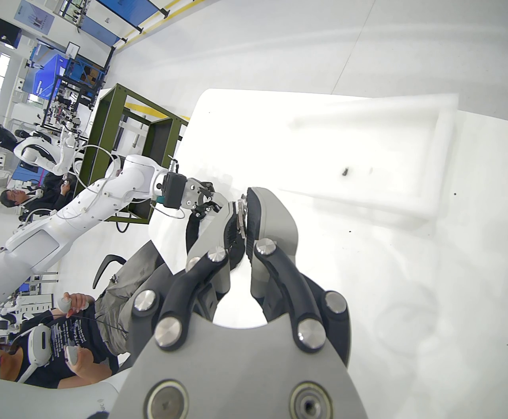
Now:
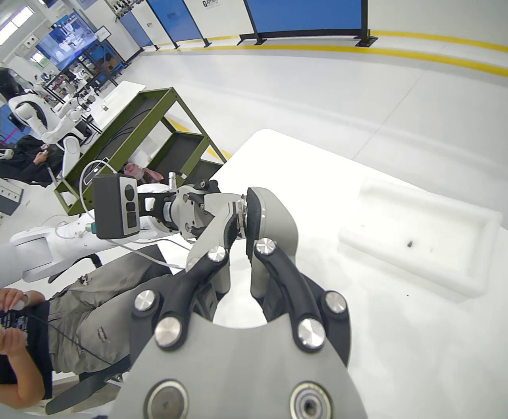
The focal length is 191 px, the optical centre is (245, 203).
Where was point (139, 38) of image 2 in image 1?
[106, 38]
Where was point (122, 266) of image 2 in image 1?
[138, 259]
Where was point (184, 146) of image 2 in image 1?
[163, 133]
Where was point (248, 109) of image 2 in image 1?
[220, 69]
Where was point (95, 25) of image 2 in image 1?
[63, 45]
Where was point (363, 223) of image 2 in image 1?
[296, 163]
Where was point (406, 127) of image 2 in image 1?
[394, 19]
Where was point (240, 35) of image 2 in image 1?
out of view
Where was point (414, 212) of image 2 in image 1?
[349, 130]
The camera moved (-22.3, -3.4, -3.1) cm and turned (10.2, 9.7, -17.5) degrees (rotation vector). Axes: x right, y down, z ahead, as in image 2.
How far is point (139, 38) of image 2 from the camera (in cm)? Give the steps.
Same point in image 1: (106, 38)
Lens distortion: too large to triangulate
Depth by eye ≈ 516.6 cm
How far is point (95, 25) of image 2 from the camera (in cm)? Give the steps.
Same point in image 1: (63, 45)
Lens distortion: too large to triangulate
Depth by eye ≈ 474.6 cm
